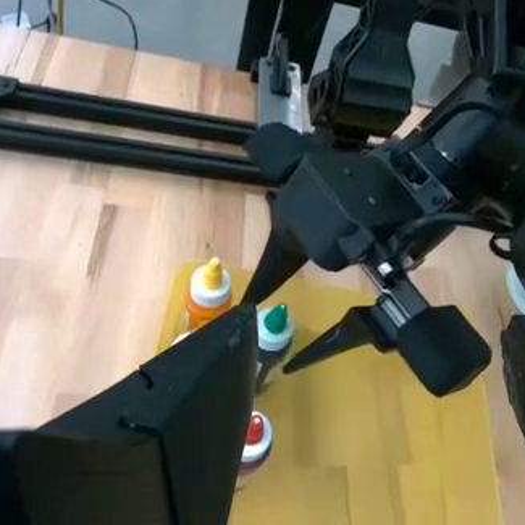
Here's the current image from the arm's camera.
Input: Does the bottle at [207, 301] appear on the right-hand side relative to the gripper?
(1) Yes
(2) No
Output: 2
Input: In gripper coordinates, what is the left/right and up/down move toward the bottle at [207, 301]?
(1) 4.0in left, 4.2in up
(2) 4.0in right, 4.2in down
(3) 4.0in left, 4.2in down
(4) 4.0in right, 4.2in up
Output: 3
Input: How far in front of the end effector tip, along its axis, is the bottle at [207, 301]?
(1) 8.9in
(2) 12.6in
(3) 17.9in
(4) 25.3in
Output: 1
